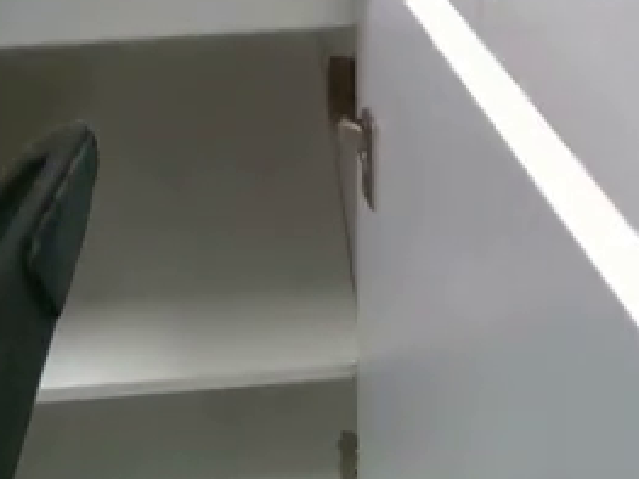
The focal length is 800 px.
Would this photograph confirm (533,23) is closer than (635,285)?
No

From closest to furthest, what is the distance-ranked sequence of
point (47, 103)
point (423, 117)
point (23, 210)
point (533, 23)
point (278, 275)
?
point (23, 210) → point (423, 117) → point (278, 275) → point (47, 103) → point (533, 23)

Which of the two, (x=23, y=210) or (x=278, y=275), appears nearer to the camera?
(x=23, y=210)

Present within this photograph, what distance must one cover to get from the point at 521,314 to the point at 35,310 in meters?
0.184

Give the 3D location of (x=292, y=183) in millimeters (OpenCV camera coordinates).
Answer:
(-26, -51, 718)

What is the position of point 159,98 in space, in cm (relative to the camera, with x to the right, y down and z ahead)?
(-16.6, -14.5, 81.1)

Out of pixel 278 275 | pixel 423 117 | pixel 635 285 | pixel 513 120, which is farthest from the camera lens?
pixel 278 275

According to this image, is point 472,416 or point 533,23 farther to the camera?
point 533,23

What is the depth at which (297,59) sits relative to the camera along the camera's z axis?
842 millimetres

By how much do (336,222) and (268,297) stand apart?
0.096m

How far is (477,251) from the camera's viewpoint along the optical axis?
0.283m

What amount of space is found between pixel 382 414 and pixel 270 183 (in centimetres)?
26.2

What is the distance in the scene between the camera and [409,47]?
0.308m

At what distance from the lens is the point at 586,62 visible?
109.2 centimetres

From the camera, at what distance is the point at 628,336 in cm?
19.0

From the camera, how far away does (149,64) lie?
0.849 m

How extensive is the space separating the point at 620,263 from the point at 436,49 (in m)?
0.116

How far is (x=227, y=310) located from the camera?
0.627 m

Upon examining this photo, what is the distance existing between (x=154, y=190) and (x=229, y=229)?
9.0 cm

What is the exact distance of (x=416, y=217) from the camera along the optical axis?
351mm

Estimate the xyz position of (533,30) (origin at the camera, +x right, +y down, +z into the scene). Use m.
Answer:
(0.287, -0.282, 1.049)

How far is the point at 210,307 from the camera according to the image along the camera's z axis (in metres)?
0.630
